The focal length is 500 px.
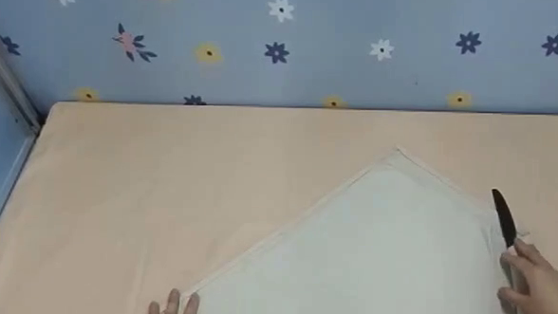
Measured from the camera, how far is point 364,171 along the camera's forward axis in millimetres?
769

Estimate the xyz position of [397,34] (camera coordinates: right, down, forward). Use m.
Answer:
(0.182, -0.185, 0.773)

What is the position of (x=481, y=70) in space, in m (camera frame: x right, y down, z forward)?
(0.327, -0.139, 0.795)

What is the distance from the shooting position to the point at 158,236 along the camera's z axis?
72.3cm

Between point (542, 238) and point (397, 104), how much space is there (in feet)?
1.07

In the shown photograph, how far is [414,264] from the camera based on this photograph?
63.9 cm

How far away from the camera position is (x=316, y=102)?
871mm

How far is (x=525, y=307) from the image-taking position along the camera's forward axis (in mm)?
550

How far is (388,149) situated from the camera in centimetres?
79.5

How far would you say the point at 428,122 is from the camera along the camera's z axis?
839 mm

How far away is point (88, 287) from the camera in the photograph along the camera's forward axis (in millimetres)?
679

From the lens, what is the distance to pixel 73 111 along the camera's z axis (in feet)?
3.00

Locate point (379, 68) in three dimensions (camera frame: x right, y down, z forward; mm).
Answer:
(164, -141, 811)
